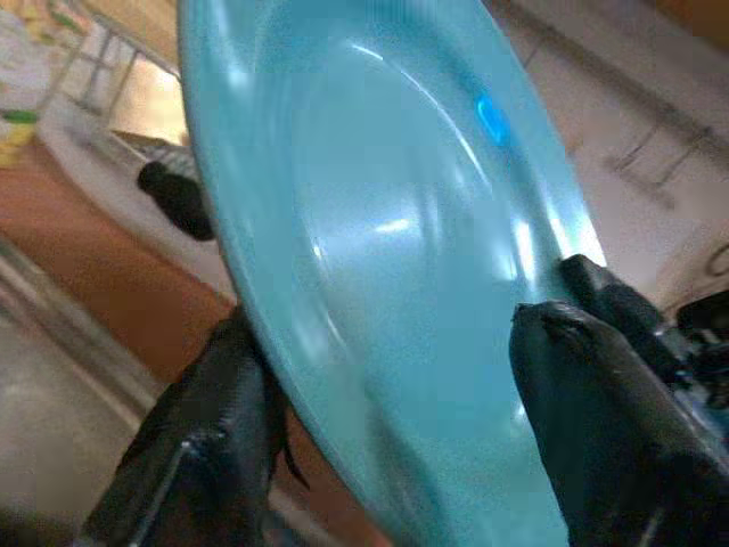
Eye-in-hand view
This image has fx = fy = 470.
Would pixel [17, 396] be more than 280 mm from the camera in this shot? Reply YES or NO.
NO
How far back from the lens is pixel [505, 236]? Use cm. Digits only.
20.6
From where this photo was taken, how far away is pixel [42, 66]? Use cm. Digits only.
29.9
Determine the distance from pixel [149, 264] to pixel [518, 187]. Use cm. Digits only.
26.7
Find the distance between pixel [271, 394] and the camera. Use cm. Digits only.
7.1
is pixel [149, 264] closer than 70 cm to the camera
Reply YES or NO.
YES
